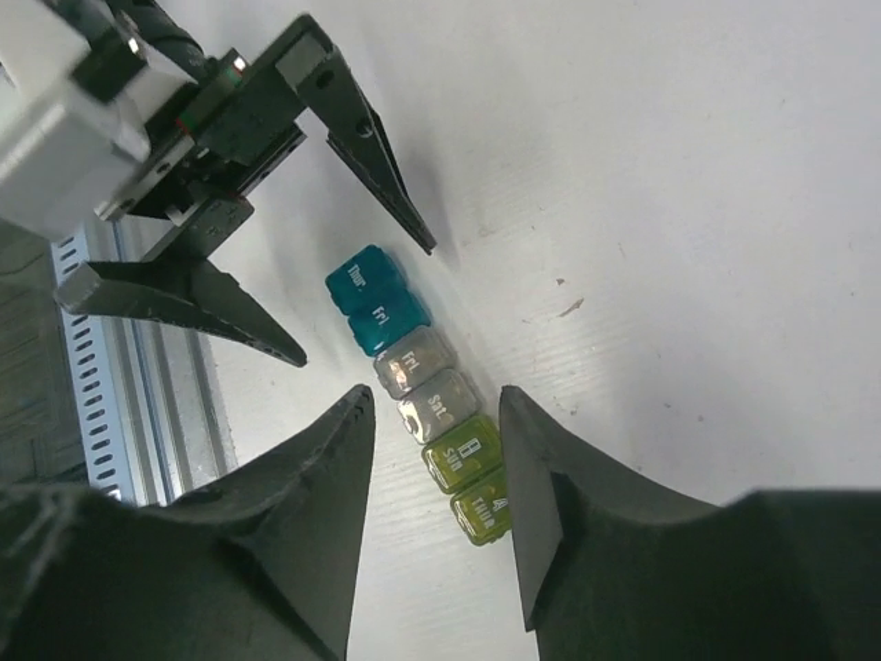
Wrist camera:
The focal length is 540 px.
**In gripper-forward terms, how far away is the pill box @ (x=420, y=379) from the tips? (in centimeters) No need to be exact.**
approximately 9 cm

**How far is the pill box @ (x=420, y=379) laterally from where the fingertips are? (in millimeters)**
left by 11 mm

